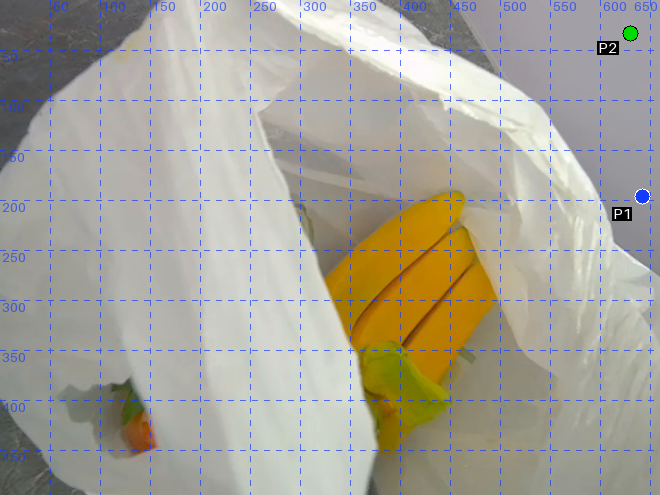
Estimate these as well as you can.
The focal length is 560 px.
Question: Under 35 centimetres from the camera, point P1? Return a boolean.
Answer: false

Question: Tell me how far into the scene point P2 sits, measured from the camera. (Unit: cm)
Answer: 60.4 centimetres

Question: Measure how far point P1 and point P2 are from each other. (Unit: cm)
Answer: 17.2 centimetres

